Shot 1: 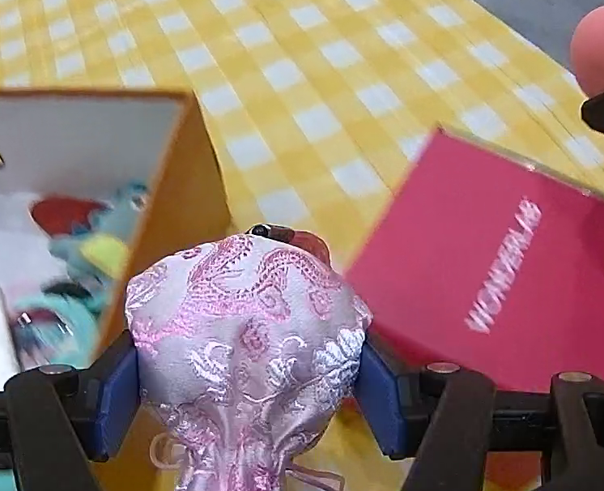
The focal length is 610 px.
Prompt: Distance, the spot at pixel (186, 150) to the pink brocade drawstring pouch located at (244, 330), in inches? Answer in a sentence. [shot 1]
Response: distance from the spot at pixel (186, 150) to the pink brocade drawstring pouch located at (244, 330) is roughly 7.7 inches

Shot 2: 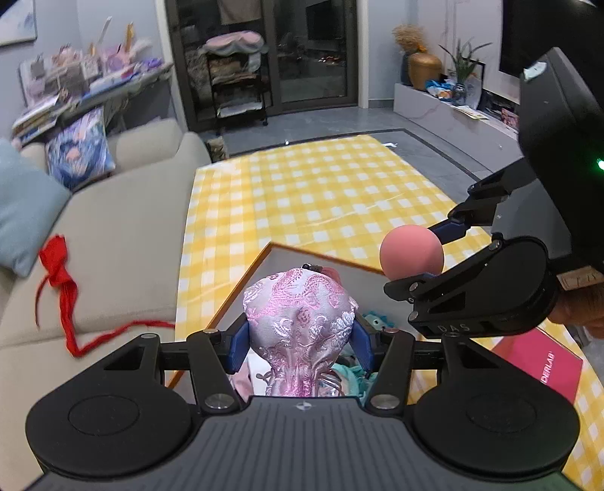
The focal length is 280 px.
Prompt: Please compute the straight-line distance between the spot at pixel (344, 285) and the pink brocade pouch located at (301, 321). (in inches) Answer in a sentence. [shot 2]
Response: The pink brocade pouch located at (301, 321) lies at a distance from the spot at pixel (344, 285) of about 9.6 inches.

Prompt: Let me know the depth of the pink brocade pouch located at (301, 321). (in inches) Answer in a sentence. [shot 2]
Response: The pink brocade pouch located at (301, 321) appears at a camera distance of 4.7 inches.

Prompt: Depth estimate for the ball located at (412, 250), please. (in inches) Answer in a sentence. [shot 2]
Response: From where the picture was taken, the ball located at (412, 250) is about 7.3 inches away.

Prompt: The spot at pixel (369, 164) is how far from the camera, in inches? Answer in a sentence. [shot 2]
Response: The depth at the spot at pixel (369, 164) is 28.5 inches.

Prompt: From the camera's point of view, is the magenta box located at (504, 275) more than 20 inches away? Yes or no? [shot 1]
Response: no

